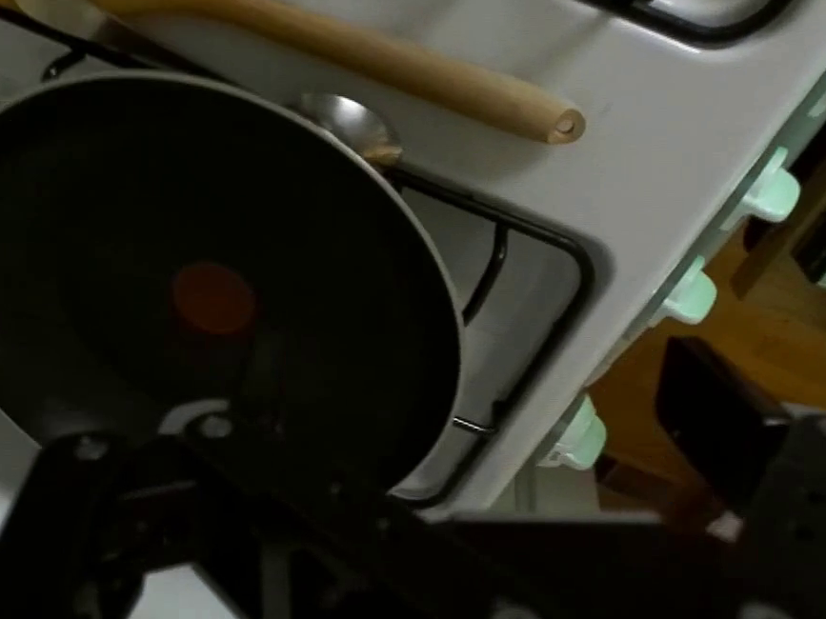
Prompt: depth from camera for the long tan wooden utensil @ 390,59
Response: 30.7 cm

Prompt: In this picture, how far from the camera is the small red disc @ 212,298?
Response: 37.5 cm

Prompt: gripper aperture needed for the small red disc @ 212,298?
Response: 4.7 cm

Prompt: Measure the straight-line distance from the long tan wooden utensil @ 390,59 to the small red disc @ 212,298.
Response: 15.5 cm

